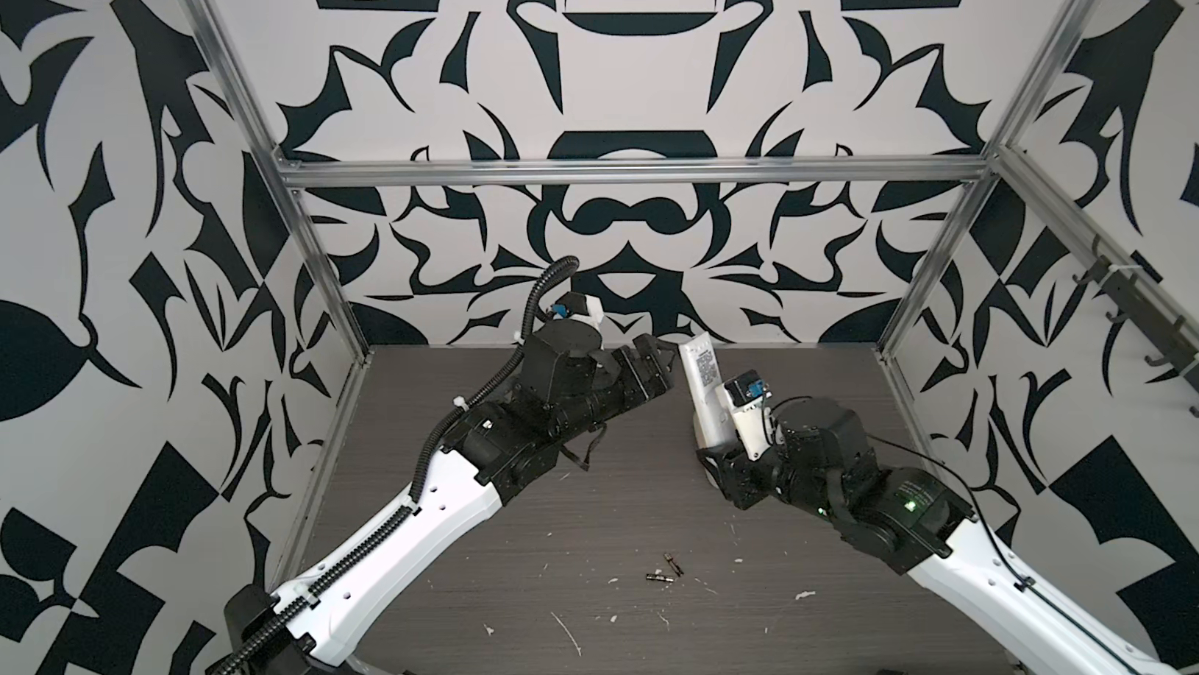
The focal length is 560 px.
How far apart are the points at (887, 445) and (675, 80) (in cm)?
63.0
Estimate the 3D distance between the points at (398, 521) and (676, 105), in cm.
77.7
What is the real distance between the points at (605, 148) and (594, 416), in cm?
57.1
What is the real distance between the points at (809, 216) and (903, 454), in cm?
60.6
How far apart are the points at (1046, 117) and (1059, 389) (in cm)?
41.9
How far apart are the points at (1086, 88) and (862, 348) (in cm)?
57.8
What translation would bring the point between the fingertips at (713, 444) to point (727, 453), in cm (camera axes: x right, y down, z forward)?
-0.3, 0.3, -9.1
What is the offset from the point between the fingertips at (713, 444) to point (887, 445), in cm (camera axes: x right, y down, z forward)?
16.2, -0.8, -11.8
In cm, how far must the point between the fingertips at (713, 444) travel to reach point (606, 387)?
20.2
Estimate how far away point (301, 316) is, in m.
1.063
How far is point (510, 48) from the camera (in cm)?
82.0
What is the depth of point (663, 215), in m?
1.040
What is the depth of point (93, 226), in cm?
60.9
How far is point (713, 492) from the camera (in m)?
0.999
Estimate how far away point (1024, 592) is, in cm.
43.3
